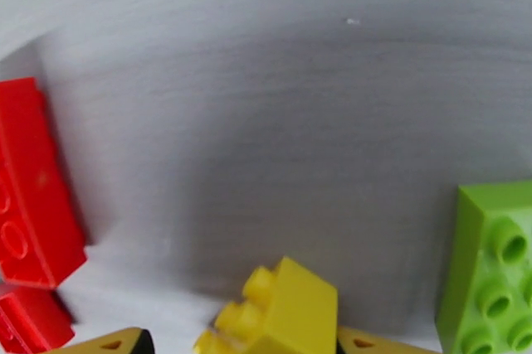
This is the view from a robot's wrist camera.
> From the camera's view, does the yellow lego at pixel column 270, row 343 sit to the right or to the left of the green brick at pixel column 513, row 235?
Left
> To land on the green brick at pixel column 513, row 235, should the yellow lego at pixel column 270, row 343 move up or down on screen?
Up
